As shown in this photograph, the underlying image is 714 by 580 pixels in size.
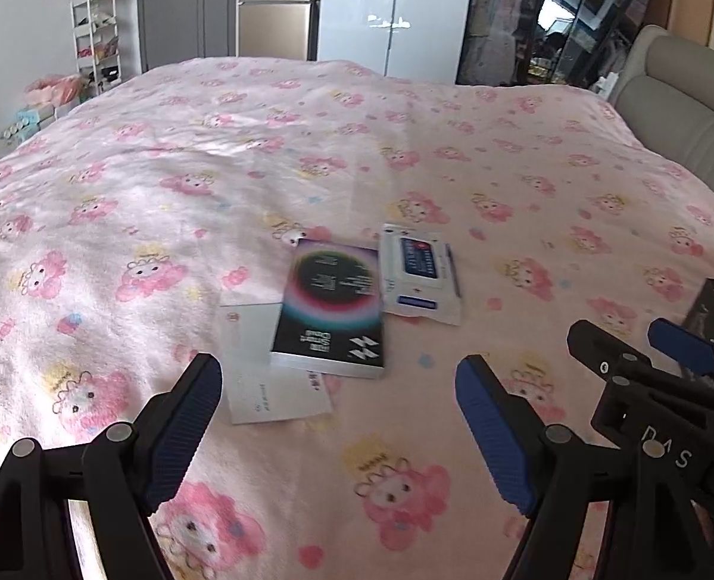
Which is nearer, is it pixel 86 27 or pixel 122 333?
pixel 122 333

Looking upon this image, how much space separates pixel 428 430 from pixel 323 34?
201.5 centimetres

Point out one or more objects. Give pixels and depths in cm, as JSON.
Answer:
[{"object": "wipes pack", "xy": [417, 270], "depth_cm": 42.9}, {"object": "pink bedspread", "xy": [158, 208], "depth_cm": 45.4}, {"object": "white sheet", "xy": [254, 368], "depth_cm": 32.1}, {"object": "black booklet", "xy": [332, 308], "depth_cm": 37.1}]

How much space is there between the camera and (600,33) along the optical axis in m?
1.36

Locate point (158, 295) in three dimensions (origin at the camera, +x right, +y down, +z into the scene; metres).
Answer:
(-0.209, 0.009, 0.345)

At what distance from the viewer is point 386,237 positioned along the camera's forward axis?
47.6cm

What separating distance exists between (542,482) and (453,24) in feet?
6.80

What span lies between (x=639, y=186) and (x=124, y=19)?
3134mm

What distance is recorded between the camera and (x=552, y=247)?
0.54 m

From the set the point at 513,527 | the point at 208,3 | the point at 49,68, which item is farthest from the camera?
the point at 208,3

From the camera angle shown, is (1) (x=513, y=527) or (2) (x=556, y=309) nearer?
(1) (x=513, y=527)

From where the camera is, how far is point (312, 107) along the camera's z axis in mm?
826

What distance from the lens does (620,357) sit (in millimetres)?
119

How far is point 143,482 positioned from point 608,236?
732mm

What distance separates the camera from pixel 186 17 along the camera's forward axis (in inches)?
75.25

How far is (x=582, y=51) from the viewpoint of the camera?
1469 mm

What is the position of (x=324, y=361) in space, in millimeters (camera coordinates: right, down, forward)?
(-28, 64, 323)

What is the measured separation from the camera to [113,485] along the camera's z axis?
56 millimetres
